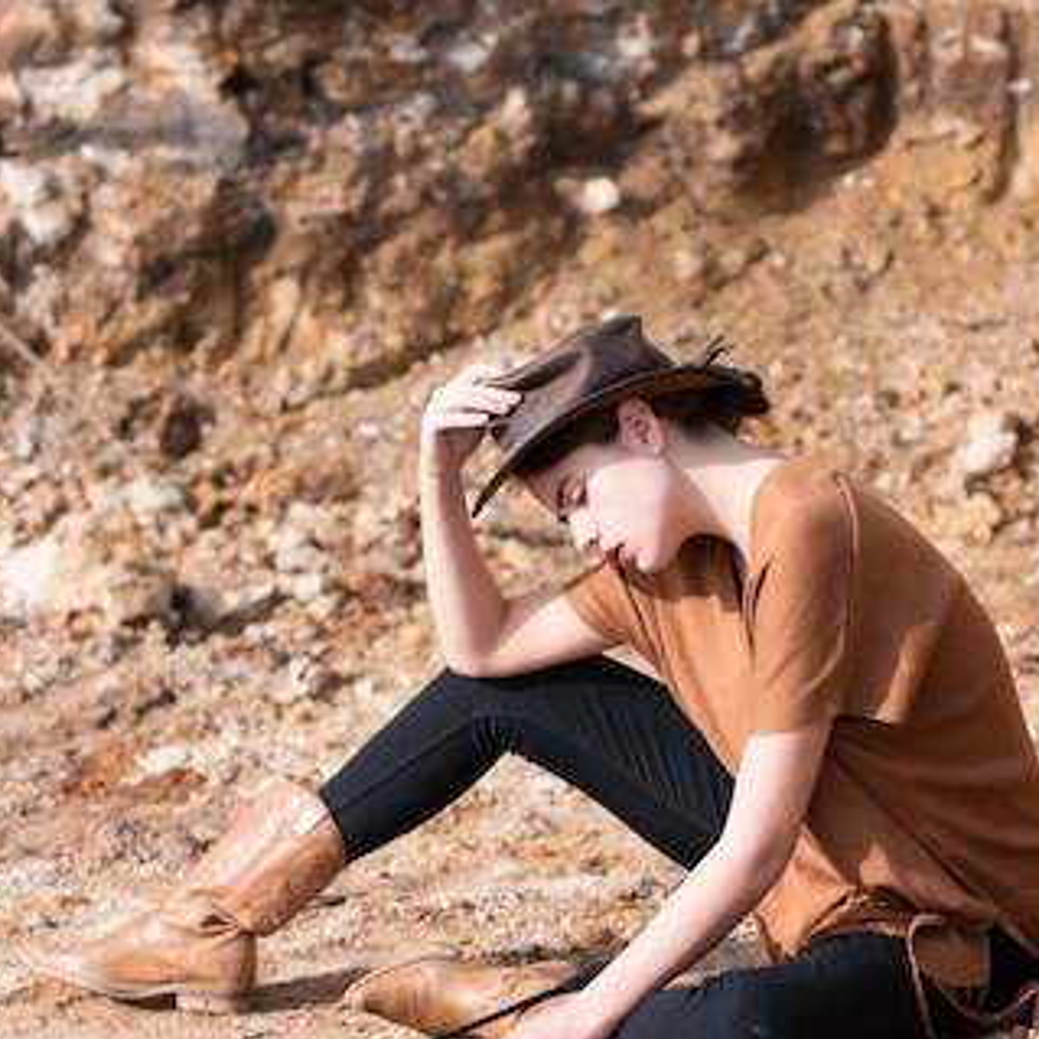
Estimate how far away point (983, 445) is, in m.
6.80
